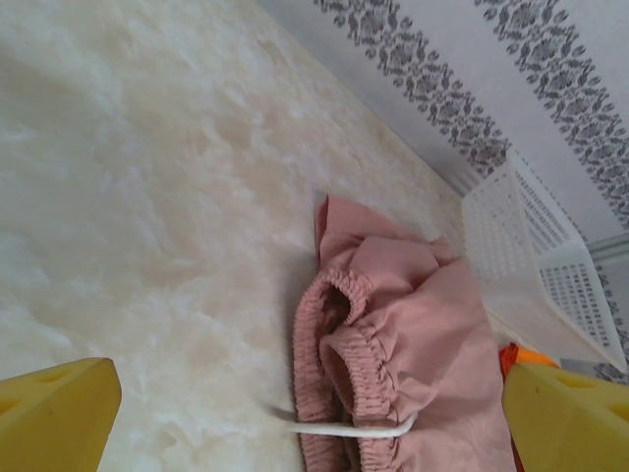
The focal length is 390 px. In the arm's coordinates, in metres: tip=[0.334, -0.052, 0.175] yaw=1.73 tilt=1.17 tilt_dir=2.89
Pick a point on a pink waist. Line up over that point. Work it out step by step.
Pink waist: at (338, 375)
Spot straight below the gripper: (89, 424)
Error right in the image ≈ 0.143 m
Error up in the image ≈ 0.041 m
Image right, in the arm's axes = (cos(yaw), sin(yaw)) = (cos(1.73), sin(1.73)) = (-0.159, 0.987)
Image up, in the arm's axes = (-sin(yaw), cos(yaw)) = (-0.987, -0.159)
Move = error right × image right + error up × image up = 0.143 × (-0.159, 0.987) + 0.041 × (-0.987, -0.159) = (-0.063, 0.135) m
Goal = tip + move = (0.334, -0.052) + (-0.063, 0.135) = (0.271, 0.083) m
Length of the move = √((-0.063)² + 0.135²) = 0.149 m
Lined up to begin with (within 0.02 m)? 0.149 ≥ 0.02, so no
